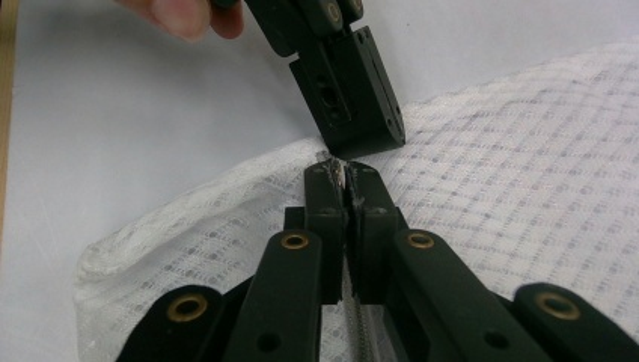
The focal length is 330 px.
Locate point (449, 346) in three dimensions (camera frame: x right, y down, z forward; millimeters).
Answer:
(19, 24, 47)

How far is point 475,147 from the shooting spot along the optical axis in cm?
11.8

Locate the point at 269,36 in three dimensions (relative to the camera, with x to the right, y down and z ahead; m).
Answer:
(-0.014, -0.041, 0.093)

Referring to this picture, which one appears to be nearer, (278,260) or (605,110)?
(278,260)

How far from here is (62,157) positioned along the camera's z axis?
5.34 inches

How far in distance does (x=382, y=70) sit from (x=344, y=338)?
0.08 meters

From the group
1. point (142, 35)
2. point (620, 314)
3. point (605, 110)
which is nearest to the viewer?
point (620, 314)

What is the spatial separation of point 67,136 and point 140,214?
5.6cm

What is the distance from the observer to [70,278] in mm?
113

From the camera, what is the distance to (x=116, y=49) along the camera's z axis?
0.16m

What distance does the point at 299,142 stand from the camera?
12.5cm

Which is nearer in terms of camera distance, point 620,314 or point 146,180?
point 620,314

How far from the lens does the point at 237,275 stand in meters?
0.10

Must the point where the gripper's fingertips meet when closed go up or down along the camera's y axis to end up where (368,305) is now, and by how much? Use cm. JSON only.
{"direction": "down", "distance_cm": 2.3}

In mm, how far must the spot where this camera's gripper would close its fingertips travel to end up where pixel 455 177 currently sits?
39

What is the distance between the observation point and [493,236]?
103mm

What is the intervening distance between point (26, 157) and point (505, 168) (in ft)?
0.62

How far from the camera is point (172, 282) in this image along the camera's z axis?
103 mm

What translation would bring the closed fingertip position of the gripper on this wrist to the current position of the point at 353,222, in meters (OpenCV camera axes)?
(0.000, 0.004, -0.032)

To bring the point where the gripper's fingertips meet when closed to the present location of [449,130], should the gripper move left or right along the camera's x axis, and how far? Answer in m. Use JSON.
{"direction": "right", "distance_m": 0.040}

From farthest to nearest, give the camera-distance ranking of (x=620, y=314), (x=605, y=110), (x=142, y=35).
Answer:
(x=142, y=35) > (x=605, y=110) > (x=620, y=314)

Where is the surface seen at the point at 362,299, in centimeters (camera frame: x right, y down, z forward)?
(1.0, 2.8, 7.8)

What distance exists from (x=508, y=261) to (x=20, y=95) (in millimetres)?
215

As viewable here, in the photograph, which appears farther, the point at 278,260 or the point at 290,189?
the point at 290,189

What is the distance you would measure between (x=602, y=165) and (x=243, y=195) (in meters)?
0.12

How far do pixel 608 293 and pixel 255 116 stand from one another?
0.13 meters

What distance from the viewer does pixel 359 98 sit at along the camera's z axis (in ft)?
0.32
